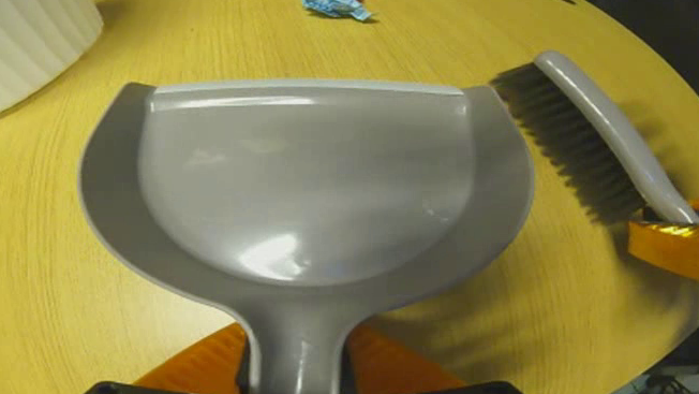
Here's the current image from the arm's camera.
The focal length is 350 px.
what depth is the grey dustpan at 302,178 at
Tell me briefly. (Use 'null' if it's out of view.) Around 6.4 in.
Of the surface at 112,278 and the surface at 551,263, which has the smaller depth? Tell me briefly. Closer: the surface at 112,278
